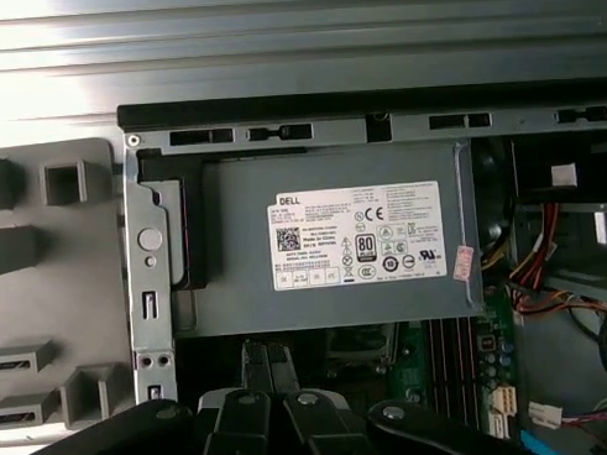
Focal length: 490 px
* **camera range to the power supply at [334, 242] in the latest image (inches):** 8.6
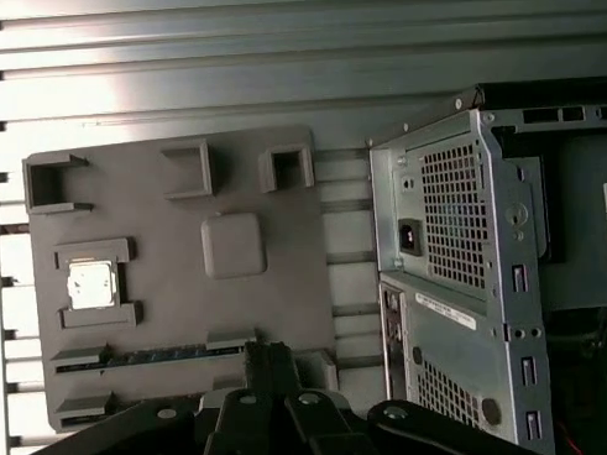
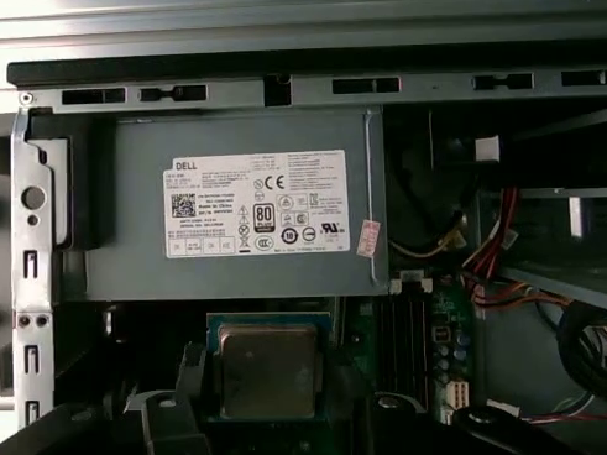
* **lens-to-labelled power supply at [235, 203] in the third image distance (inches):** 8.2
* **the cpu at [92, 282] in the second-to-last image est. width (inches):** 1.4
